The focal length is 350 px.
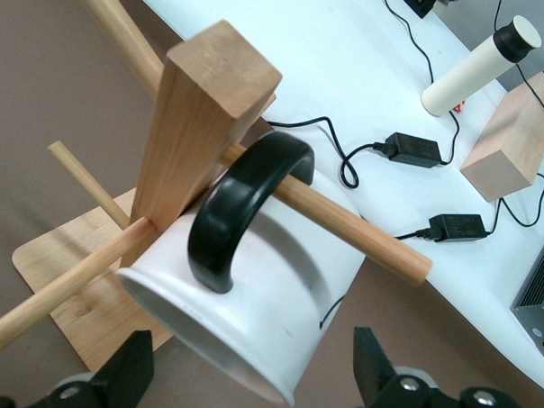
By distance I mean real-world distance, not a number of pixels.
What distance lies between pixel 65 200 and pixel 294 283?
33.9cm

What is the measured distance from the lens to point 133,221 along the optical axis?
200 mm

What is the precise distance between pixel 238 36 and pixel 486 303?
0.684 meters

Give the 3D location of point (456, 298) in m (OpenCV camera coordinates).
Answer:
(0.314, 0.162, 0.586)

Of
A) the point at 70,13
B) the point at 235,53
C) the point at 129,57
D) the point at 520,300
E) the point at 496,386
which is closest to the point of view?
the point at 235,53

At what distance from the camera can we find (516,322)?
62.9cm

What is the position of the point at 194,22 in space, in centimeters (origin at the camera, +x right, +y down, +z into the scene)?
(-12.2, -28.7, 55.4)

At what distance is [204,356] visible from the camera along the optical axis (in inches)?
6.71

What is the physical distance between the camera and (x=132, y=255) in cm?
20.9

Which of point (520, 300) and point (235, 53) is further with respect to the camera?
point (520, 300)

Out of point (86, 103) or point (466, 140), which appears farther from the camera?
point (466, 140)

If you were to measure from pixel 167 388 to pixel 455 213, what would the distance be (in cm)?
57.8

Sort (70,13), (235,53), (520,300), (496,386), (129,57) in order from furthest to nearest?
(520,300) > (496,386) > (70,13) > (129,57) > (235,53)

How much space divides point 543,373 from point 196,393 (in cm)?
62.5

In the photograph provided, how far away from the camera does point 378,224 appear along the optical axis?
1.866ft

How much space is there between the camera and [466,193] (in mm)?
700

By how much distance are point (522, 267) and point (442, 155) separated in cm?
28.0

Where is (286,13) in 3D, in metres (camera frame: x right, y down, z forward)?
(0.028, -0.360, 0.658)

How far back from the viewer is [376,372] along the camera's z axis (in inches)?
4.48

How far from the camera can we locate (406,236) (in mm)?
582

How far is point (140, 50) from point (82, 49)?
40.8 cm

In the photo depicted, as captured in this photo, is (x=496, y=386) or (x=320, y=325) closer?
(x=320, y=325)

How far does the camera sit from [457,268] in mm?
613
